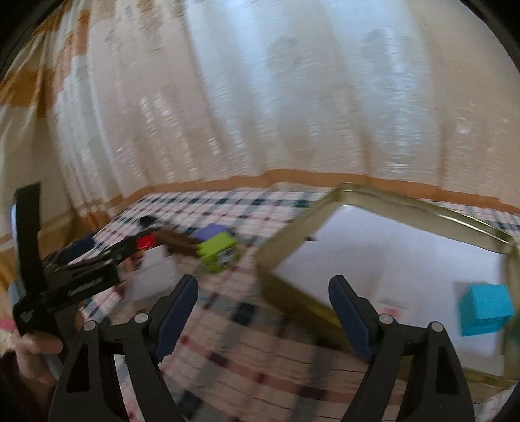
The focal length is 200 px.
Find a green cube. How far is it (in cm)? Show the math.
Pixel: (217, 252)
Edges: (202, 261), (235, 243)
Apparent span = √((235 − 202)² + (261 − 243)²) = 38 px
Actual span ≈ 4.7 cm
Distance = focal length × actual span / apparent span = 200 × 4.7 / 38 = 24.7 cm
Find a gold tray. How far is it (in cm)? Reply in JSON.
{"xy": [416, 213], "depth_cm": 21.2}
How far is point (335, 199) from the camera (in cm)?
27.4
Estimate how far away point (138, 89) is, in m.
0.36
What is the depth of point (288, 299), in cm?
15.3
